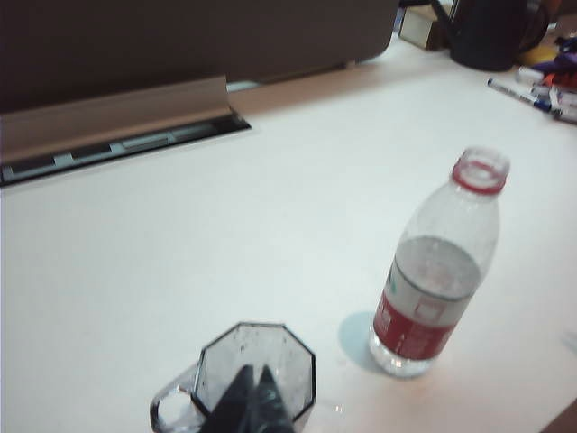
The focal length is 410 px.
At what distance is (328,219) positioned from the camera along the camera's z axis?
53.8 centimetres

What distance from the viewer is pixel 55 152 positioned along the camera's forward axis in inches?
23.94

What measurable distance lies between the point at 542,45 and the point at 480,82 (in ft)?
1.011

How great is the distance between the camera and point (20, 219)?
0.500 metres

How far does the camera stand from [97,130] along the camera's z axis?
0.652 metres

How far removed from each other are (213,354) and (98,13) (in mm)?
530

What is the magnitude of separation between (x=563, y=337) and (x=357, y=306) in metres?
0.213

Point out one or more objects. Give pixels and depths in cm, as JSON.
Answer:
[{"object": "mug", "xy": [224, 361], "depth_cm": 29.7}, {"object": "bottle", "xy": [433, 290], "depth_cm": 29.6}]

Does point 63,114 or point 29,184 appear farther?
point 63,114

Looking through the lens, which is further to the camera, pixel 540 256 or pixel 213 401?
pixel 540 256

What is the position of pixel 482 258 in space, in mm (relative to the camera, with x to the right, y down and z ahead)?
(127, 28, 279)

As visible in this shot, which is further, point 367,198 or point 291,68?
point 291,68

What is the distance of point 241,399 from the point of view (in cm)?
8.5

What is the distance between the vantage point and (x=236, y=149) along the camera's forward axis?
0.647 meters

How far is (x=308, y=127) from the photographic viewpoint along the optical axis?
714 mm

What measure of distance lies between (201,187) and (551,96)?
0.706 metres

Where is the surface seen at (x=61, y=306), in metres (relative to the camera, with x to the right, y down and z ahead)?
(-0.235, 0.089, 0.413)

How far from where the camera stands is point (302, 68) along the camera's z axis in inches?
32.64
